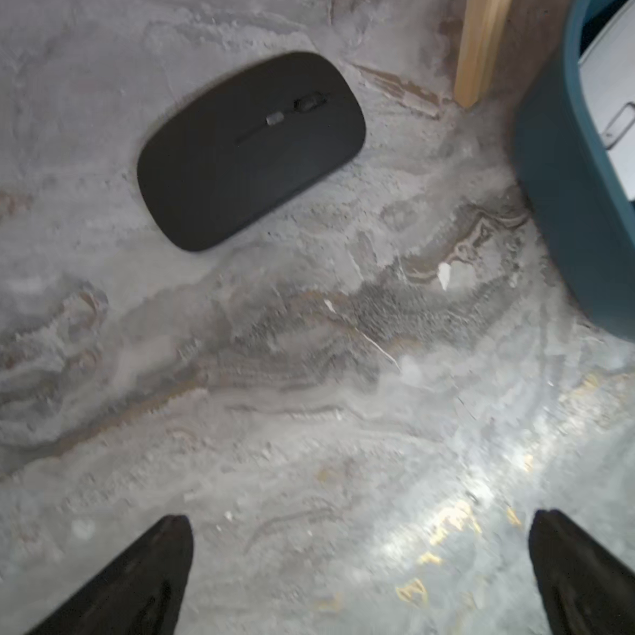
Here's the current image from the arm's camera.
**Question:** How long is the black mouse, measured along its longest visible side? Tell me briefly.
**Answer:** Somewhere around 0.107 metres.

**Question:** Estimate the camera's range to the black mouse. Tell me briefly.
**Answer:** Depth: 0.165 metres.

**Question:** Straight-line distance, the teal storage box at (614, 274) to the black mouse at (275, 128)? Tell me briefly.
**Answer:** Estimated: 0.156 metres.

**Question:** Along the viewing direction, how far away is the teal storage box? Tell me briefly.
**Answer:** About 0.144 metres from the camera.

